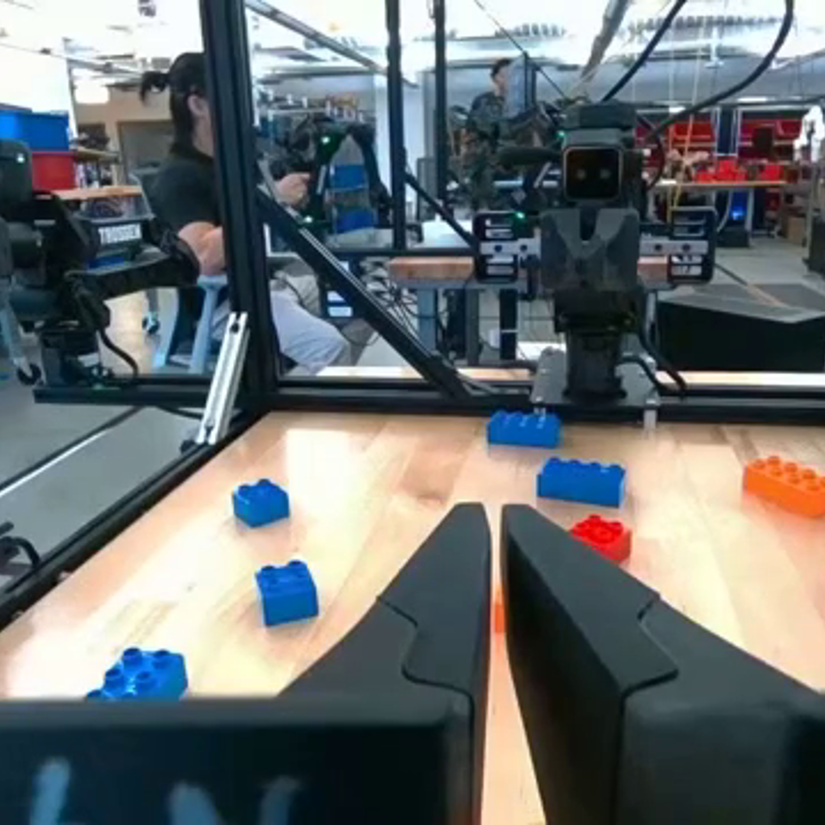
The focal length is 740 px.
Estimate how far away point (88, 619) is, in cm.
44.4
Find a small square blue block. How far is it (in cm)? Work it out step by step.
Pixel: (147, 674)
Endpoints: (106, 674), (186, 674)
Apparent size = 186 - 106 = 80 px
True size ≈ 3.9 cm
Depth = focal length · true size / apparent size = 740 · 3.9 / 80 = 36.1 cm
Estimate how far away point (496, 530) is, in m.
0.534
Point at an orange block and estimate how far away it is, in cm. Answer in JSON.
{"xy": [780, 480], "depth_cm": 56.1}
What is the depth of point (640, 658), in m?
0.064
